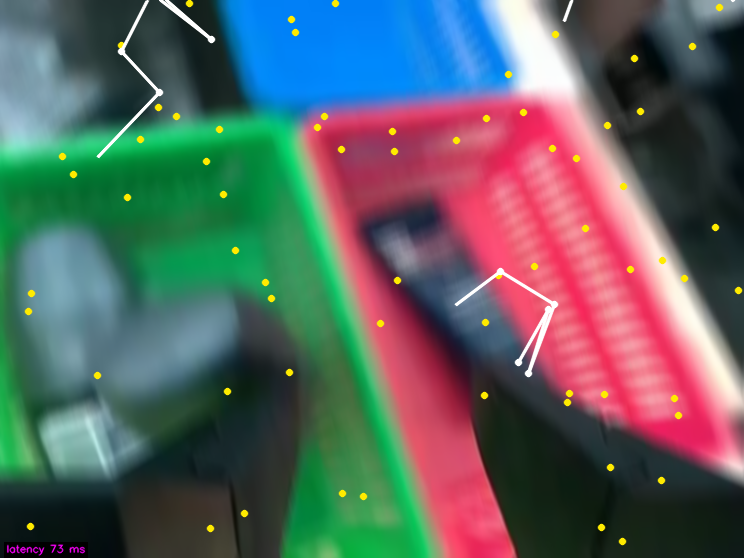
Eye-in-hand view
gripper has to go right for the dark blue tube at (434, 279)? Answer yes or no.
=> yes
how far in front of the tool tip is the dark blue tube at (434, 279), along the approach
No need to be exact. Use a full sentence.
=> The axial distance from the jaws to the dark blue tube at (434, 279) is 0.10 metres.
